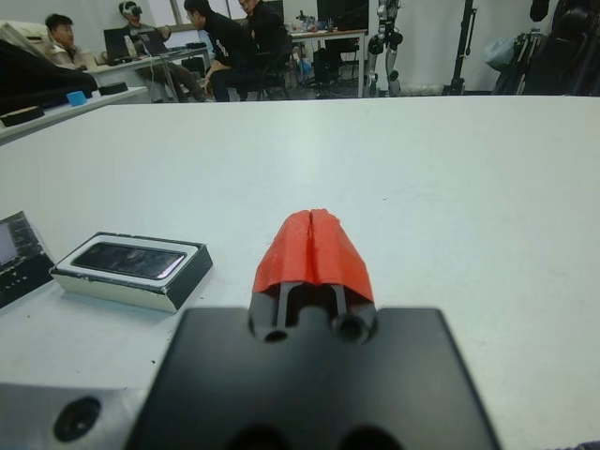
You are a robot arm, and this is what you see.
range to the box at pixel (165,291) = 17cm
longest side of the box at pixel (165,291) = 11cm
